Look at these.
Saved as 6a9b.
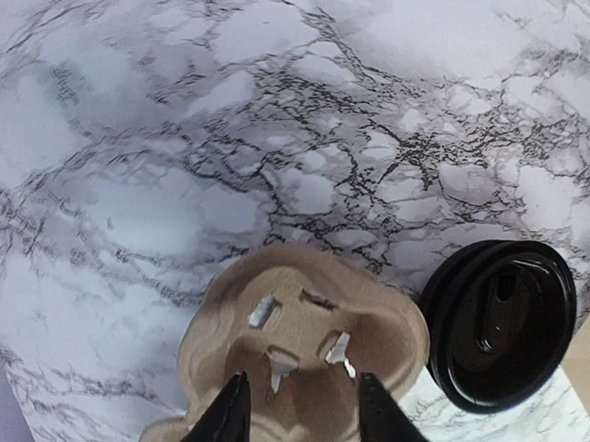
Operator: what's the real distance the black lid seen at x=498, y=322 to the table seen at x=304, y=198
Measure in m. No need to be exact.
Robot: The distance is about 0.12 m.
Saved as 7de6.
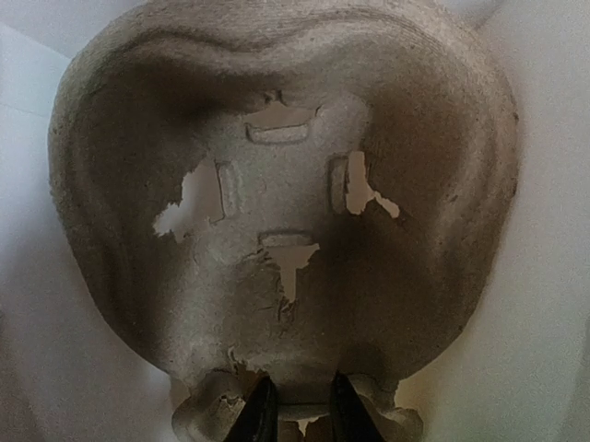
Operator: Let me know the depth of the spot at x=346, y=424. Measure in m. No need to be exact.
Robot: Roughly 0.06 m.
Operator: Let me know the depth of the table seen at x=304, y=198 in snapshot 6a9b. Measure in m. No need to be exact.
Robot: Estimated at 0.16 m.
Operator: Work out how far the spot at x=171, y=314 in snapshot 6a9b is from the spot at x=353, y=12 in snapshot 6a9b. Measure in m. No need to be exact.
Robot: Around 0.21 m.
